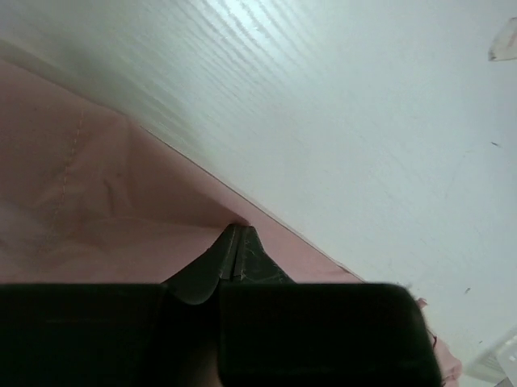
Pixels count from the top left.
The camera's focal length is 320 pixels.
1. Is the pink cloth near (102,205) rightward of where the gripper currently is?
No.
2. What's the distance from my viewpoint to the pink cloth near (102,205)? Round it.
Approximately 0.13 meters.
